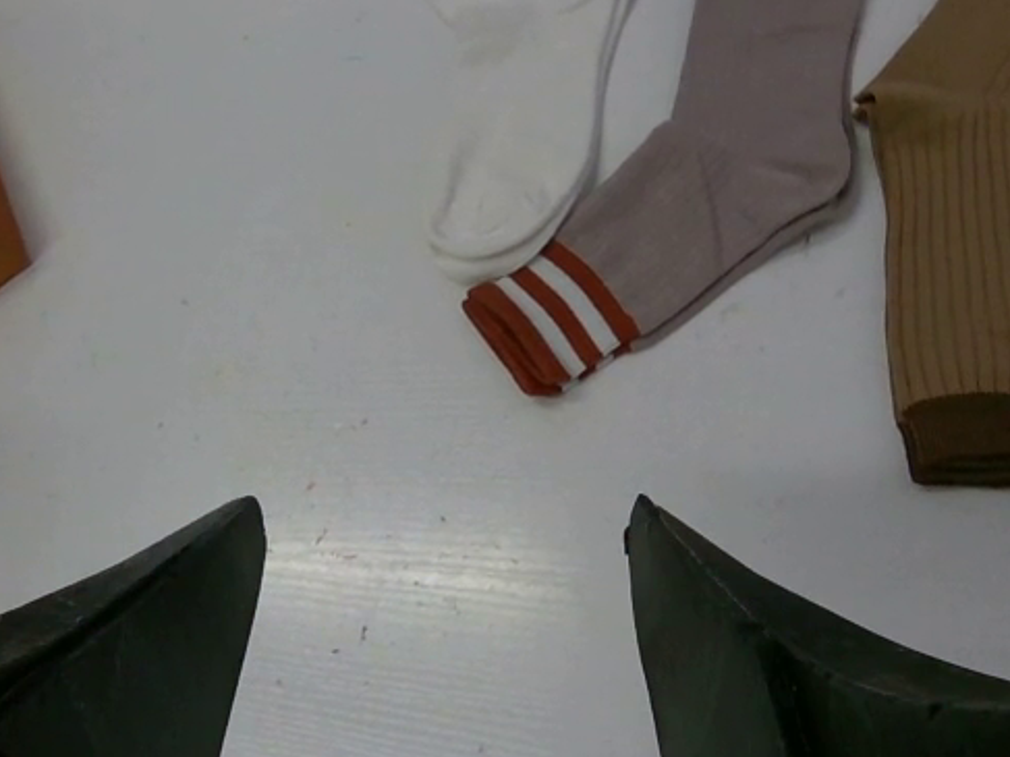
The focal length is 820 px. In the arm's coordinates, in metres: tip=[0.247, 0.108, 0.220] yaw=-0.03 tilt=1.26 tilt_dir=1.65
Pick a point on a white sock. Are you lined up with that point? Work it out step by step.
White sock: pixel (529, 1)
Where the gripper would land if lowered vertically: (623, 641)
Error right in the picture ≈ -0.030 m
Error up in the picture ≈ 0.357 m
Picture right, in the arm's axes = (cos(yaw), sin(yaw)) = (cos(-0.03), sin(-0.03)) = (1.000, -0.030)
Picture up, in the arm's axes = (-sin(yaw), cos(yaw)) = (0.030, 1.000)
Move = error right × picture right + error up × picture up = -0.030 × (1.000, -0.030) + 0.357 × (0.030, 1.000) = (-0.019, 0.358) m
New position = tip + move = (0.247, 0.108) + (-0.019, 0.358) = (0.228, 0.466) m
Distance to move = √((-0.019)² + 0.358²) = 0.359 m
Lined up (within 0.02 m)? 0.359 ≥ 0.02, so no
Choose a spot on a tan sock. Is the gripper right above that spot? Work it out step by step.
Tan sock: pixel (973, 115)
Where the gripper would land if lowered vertically: (623, 641)
Error right in the picture ≈ 0.170 m
Error up in the picture ≈ 0.218 m
Picture right, in the arm's axes = (cos(yaw), sin(yaw)) = (cos(-0.03), sin(-0.03)) = (1.000, -0.030)
Picture up, in the arm's axes = (-sin(yaw), cos(yaw)) = (0.030, 1.000)
Move = error right × picture right + error up × picture up = 0.170 × (1.000, -0.030) + 0.218 × (0.030, 1.000) = (0.177, 0.213) m
New position = tip + move = (0.247, 0.108) + (0.177, 0.213) = (0.424, 0.321) m
Distance to move = √(0.177² + 0.213²) = 0.277 m
Lined up (within 0.02 m)? 0.277 ≥ 0.02, so no
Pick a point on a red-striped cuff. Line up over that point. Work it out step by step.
Red-striped cuff: pixel (548, 318)
Where the gripper would land if lowered vertically: (623, 641)
Error right in the picture ≈ -0.023 m
Error up in the picture ≈ 0.147 m
Picture right, in the arm's axes = (cos(yaw), sin(yaw)) = (cos(-0.03), sin(-0.03)) = (1.000, -0.030)
Picture up, in the arm's axes = (-sin(yaw), cos(yaw)) = (0.030, 1.000)
Move = error right × picture right + error up × picture up = -0.023 × (1.000, -0.030) + 0.147 × (0.030, 1.000) = (-0.019, 0.148) m
New position = tip + move = (0.247, 0.108) + (-0.019, 0.148) = (0.228, 0.256) m
Distance to move = √((-0.019)² + 0.148²) = 0.149 m
Already lined up (within 0.02 m)? 0.149 ≥ 0.02, so no
